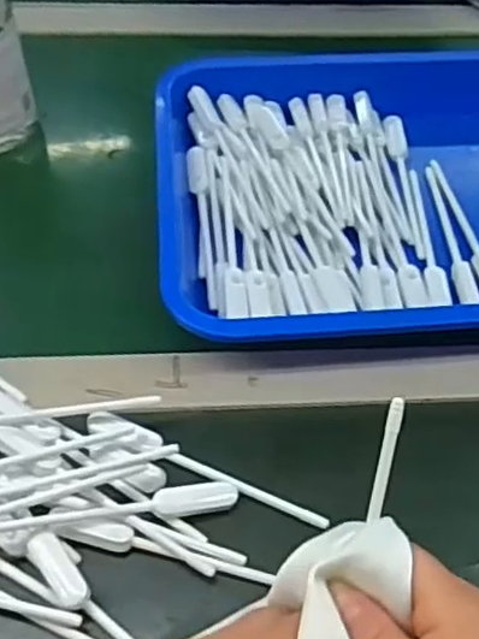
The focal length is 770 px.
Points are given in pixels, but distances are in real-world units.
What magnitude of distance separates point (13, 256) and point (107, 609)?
35.0 cm

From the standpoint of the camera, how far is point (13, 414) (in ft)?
1.397

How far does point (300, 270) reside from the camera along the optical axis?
496mm

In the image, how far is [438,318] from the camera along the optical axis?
485 millimetres

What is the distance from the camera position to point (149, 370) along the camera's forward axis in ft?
1.532

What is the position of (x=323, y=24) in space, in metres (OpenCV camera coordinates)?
(0.080, -0.281, 0.730)

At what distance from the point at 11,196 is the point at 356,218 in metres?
0.287

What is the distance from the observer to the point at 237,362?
0.473 meters

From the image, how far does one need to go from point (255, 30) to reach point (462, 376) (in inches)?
16.31

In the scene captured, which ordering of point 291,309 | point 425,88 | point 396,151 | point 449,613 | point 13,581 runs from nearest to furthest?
point 449,613 < point 13,581 < point 291,309 < point 396,151 < point 425,88

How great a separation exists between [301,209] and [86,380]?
184 millimetres

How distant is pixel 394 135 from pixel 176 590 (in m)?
0.377

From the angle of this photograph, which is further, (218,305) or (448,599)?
(218,305)

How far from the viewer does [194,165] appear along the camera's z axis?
1.813ft

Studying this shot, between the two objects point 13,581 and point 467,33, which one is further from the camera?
point 467,33

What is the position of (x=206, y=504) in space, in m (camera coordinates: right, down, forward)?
(-0.017, 0.097, 0.400)

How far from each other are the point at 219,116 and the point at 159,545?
1.072 ft

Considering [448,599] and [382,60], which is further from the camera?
[382,60]

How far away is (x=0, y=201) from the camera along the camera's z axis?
2.047 feet

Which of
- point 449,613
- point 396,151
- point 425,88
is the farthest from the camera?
point 425,88

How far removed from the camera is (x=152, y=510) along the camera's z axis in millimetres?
395

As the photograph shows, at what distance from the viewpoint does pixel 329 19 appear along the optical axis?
2.411ft

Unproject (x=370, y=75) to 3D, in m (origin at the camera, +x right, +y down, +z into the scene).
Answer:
(0.117, -0.218, 0.681)
